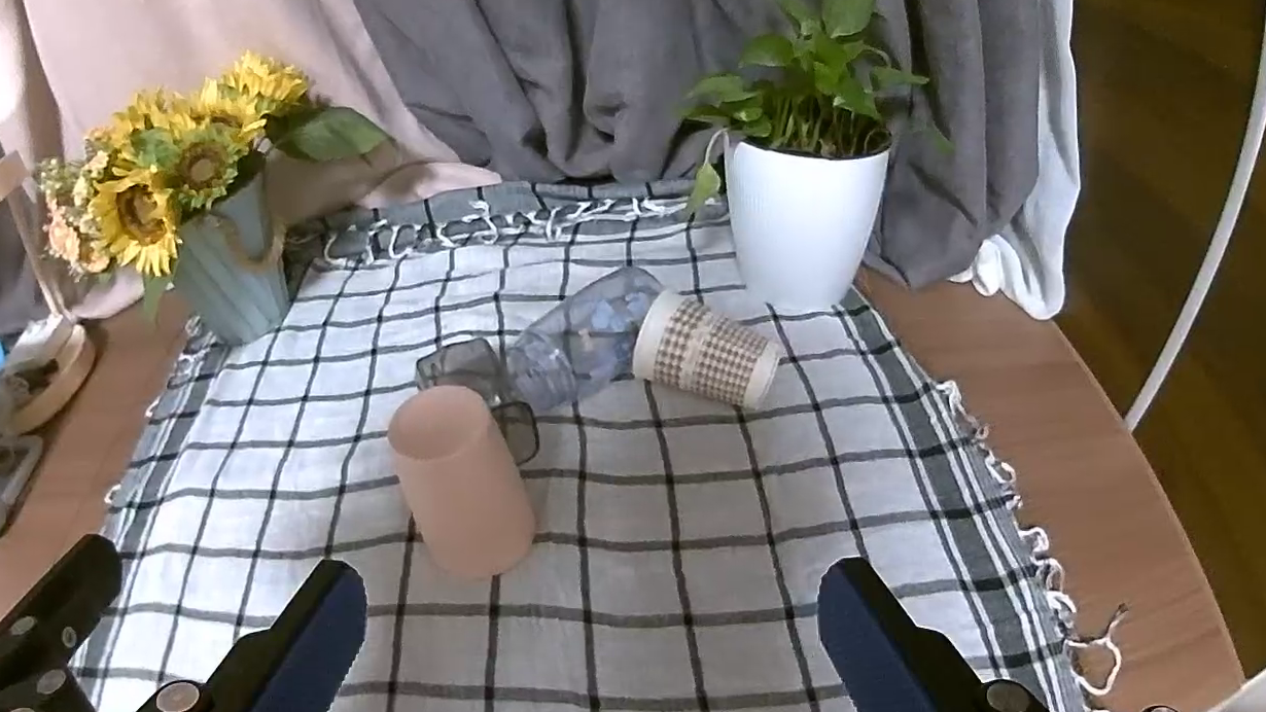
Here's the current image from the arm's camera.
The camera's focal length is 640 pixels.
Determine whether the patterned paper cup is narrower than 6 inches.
yes

